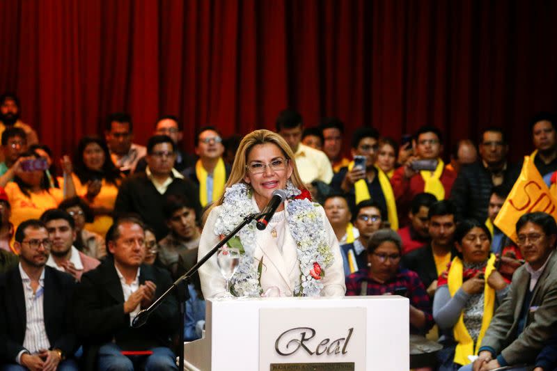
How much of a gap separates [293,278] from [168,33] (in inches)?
461

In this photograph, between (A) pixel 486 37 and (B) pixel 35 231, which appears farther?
(A) pixel 486 37

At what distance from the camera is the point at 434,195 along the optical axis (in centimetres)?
1426

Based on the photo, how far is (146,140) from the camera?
61.9ft

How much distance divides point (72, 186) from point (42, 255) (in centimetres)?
355

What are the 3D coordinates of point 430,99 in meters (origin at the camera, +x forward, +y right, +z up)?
(20.42, 1.70, 0.97)

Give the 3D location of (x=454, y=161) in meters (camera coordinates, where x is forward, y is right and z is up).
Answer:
(16.89, 1.63, 0.22)

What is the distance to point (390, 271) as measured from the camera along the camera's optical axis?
39.5ft

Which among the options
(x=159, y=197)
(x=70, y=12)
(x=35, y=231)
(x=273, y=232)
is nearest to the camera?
(x=273, y=232)

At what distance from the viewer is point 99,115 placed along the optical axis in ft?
62.7

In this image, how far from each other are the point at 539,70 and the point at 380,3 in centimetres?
190

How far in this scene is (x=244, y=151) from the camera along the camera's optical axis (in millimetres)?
8031

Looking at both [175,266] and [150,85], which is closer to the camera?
[175,266]

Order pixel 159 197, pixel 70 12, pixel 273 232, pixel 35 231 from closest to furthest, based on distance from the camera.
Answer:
pixel 273 232 → pixel 35 231 → pixel 159 197 → pixel 70 12

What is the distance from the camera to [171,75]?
19.4 meters

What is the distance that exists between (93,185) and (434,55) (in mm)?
6548

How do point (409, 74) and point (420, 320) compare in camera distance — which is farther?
point (409, 74)

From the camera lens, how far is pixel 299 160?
1569 centimetres

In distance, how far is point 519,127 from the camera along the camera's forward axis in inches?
794

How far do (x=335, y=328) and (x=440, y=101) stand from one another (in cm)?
1403

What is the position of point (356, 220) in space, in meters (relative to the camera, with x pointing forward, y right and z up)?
(13.62, 0.58, -0.26)

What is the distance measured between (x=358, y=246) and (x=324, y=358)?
6.76 metres

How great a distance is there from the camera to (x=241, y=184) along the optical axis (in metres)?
8.06
